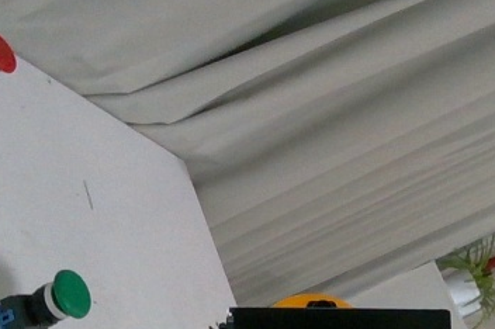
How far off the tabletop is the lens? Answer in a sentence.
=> The lens's height over the tabletop is 0.306 meters.
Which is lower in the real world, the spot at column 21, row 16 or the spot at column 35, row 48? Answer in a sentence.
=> The one that's lower is the spot at column 35, row 48.
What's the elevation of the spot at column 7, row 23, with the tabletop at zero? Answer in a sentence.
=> Measured up from the tabletop, the spot at column 7, row 23 is at 0.032 meters.
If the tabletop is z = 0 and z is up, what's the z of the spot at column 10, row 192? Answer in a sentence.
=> The spot at column 10, row 192 is 0.000 meters above the tabletop.
